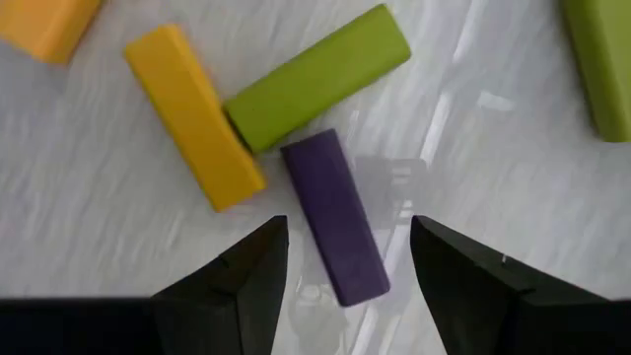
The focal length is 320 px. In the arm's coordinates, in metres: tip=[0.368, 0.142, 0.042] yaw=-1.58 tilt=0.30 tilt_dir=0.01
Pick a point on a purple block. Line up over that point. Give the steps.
Purple block: at (335, 217)
Where the gripper would land: (339, 219)
Gap right in the picture ≈ -0.002 m
Gap up in the picture ≈ 0.000 m
Picture right, in the arm's axes = (cos(yaw), sin(yaw)) = (cos(-1.58), sin(-1.58)) = (-0.009, -1.000)
Picture up, in the arm's axes = (-sin(yaw), cos(yaw)) = (1.000, -0.009)
Move = gap right * picture right + gap up * picture up = -0.002 * (-0.009, -1.000) + 0.000 * (1.000, -0.009) = (0.000, 0.002) m
New position = tip + move = (0.368, 0.142) + (0.000, 0.002) = (0.368, 0.144) m
Distance to move = sqrt(0.000^2 + 0.002^2) = 0.002 m
Lined up to begin with (within 0.02 m)? 0.002 < 0.02, so yes
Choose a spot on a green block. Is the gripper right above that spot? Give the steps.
Green block: at (315, 73)
Where the gripper would land: (339, 219)
Gap right in the picture ≈ -0.011 m
Gap up in the picture ≈ 0.059 m
Picture right, in the arm's axes = (cos(yaw), sin(yaw)) = (cos(-1.58), sin(-1.58)) = (-0.009, -1.000)
Picture up, in the arm's axes = (-sin(yaw), cos(yaw)) = (1.000, -0.009)
Move = gap right * picture right + gap up * picture up = -0.011 * (-0.009, -1.000) + 0.059 * (1.000, -0.009) = (0.059, 0.010) m
New position = tip + move = (0.368, 0.142) + (0.059, 0.010) = (0.427, 0.152) m
Distance to move = sqrt(0.059^2 + 0.010^2) = 0.060 m
Lined up (within 0.02 m)? 0.060 >= 0.02, so no
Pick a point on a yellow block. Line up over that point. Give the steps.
Yellow block: at (192, 112)
Where the gripper would land: (339, 219)
Gap right in the picture ≈ -0.060 m
Gap up in the picture ≈ 0.043 m
Picture right, in the arm's axes = (cos(yaw), sin(yaw)) = (cos(-1.58), sin(-1.58)) = (-0.009, -1.000)
Picture up, in the arm's axes = (-sin(yaw), cos(yaw)) = (1.000, -0.009)
Move = gap right * picture right + gap up * picture up = -0.060 * (-0.009, -1.000) + 0.043 * (1.000, -0.009) = (0.044, 0.060) m
New position = tip + move = (0.368, 0.142) + (0.044, 0.060) = (0.412, 0.202) m
Distance to move = sqrt(0.044^2 + 0.060^2) = 0.074 m
Lined up to begin with (within 0.02 m)? 0.074 >= 0.02, so no
